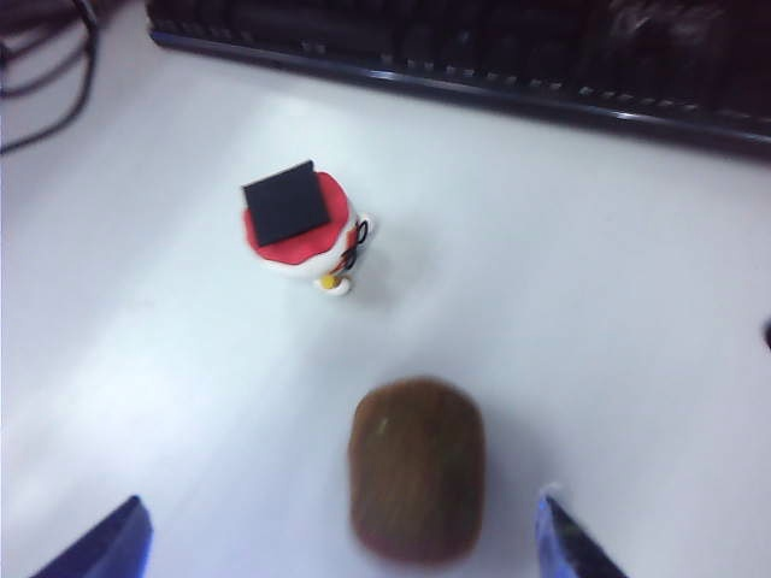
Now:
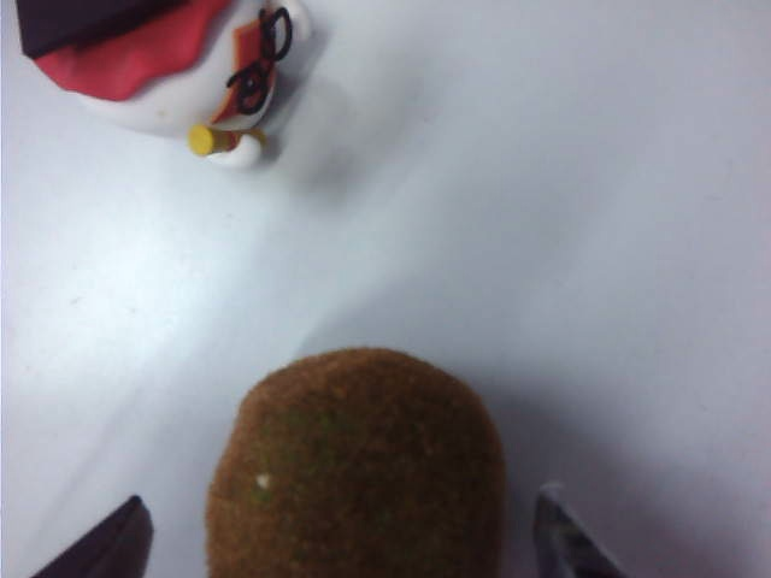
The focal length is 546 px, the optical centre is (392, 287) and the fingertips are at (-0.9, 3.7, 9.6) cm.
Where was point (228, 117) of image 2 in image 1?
[337, 270]
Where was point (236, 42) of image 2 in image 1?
[347, 238]
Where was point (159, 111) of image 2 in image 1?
[309, 269]
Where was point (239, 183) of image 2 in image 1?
[332, 304]
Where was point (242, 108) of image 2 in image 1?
[344, 266]
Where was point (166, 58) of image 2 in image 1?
[319, 246]
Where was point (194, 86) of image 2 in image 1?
[327, 257]
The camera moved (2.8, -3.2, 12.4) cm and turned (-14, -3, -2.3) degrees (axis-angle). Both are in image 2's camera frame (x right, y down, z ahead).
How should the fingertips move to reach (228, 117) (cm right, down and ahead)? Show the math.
Match in image 1: (337, 270)
Lens distortion: small
With the camera's turn undone = (337, 270) rotated by (14, 3, 2.3) degrees = (368, 131)
Parallax in x = 368 - 228 = 140 px
Pixels from centre = 368 - 392 = -24 px
Depth = (focal length × move right - pixels from centre × move ahead) / parallax = (546 × 2.8 - (-24) × 12.4) / 140 = (1528.8 - (-297.6)) / 140 = 1826.4 / 140 = 13.0 cm
Right of the camera = (x - centre x) × depth / focal length = (228 - 392) × 13.0 / 546 = -3.9 cm
Down from the camera = (y - centre y) × depth / focal length = (117 - 287) × 13.0 / 546 = -4.0 cm
Offset = (right, down, depth) - fingertips = (-3.9, -4.0, 13.0) - (-0.9, 3.7, 9.6) = (-3.0, -7.7, 3.4) cm
Between the fingers? no
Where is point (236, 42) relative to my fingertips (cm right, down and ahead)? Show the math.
Match in image 1: (347, 238)
Lens distortion: small
With the camera's turn undone = (347, 238) rotated by (14, 3, 2.3) degrees = (379, 97)
Parallax in x = 379 - 236 = 143 px
Pixels from centre = 379 - 392 = -13 px
Depth = (focal length × move right - pixels from centre × move ahead) / parallax = (546 × 2.8 - (-13) × 12.4) / 143 = (1528.8 - (-161.2)) / 143 = 1690 / 143 = 11.8 cm
Right of the camera = (x - centre x) × depth / focal length = (236 - 392) × 11.8 / 546 = -3.4 cm
Down from the camera = (y - centre y) × depth / focal length = (42 - 287) × 11.8 / 546 = -5.3 cm
Offset = (right, down, depth) - fingertips = (-3.4, -5.3, 11.8) - (-0.9, 3.7, 9.6) = (-2.5, -9.0, 2.2) cm
Between the fingers? no
